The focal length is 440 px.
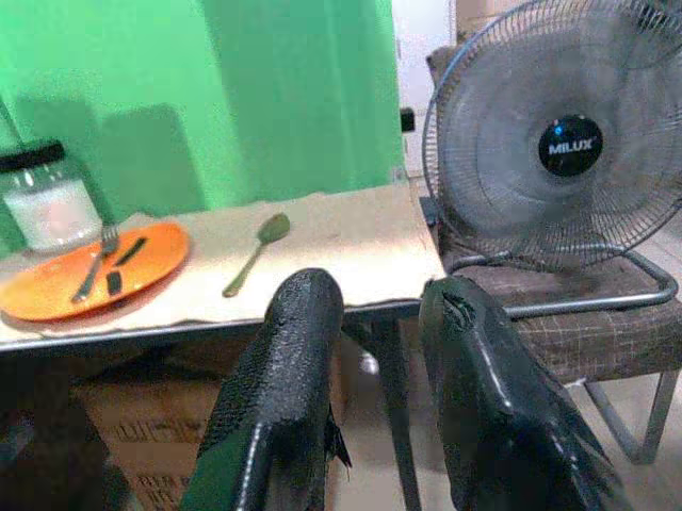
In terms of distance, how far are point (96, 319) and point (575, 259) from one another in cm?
81.7

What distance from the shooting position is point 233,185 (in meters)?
0.67

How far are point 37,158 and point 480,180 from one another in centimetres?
67.9

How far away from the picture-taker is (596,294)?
774 millimetres

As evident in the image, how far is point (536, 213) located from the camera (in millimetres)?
785

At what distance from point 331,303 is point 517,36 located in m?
0.73

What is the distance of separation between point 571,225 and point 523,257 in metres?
0.10

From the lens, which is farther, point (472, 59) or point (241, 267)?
point (472, 59)

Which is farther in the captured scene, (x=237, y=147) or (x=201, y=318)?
(x=237, y=147)

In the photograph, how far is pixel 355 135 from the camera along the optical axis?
2.022 ft

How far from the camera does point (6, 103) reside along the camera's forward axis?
24.90 inches

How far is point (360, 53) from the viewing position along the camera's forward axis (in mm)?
565

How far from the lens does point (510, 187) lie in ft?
2.48

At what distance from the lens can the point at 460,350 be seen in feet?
0.24

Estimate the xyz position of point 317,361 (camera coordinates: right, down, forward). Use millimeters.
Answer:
(-4, 17, 68)

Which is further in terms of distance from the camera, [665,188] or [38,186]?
[665,188]

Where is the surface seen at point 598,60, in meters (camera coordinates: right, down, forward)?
(0.397, -0.307, 0.675)
